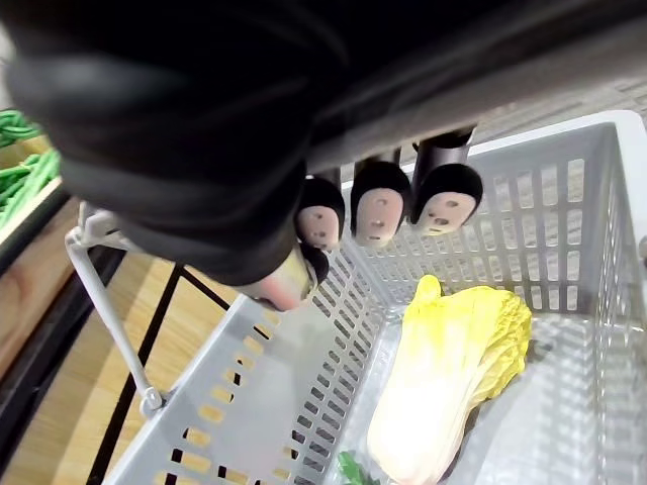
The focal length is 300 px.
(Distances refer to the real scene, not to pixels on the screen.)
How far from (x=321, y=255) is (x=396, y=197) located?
3.5cm

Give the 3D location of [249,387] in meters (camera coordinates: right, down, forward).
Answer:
(-0.054, 0.110, 0.250)

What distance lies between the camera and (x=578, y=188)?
21.2 cm

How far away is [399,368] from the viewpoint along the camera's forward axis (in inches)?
12.11

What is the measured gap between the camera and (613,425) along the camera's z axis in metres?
0.195

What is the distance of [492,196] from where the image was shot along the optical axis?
24.5cm

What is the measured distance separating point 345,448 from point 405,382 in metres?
0.093

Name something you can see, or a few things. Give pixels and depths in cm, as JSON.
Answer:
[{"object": "yellow napa cabbage", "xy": [445, 375], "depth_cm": 27.7}]

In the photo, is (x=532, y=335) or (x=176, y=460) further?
(x=532, y=335)

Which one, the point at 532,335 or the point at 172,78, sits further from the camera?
the point at 532,335

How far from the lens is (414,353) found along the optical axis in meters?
0.306

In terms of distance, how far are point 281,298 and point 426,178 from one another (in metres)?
0.062

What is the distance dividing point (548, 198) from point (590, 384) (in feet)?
0.526

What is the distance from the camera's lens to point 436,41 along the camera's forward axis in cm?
4.5

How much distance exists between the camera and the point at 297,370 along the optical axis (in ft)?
0.949

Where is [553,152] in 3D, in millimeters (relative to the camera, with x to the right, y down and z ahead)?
(165, -70, 212)

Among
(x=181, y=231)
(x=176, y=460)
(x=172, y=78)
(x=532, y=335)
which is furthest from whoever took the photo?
(x=532, y=335)

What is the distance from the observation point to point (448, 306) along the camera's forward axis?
30.8 centimetres
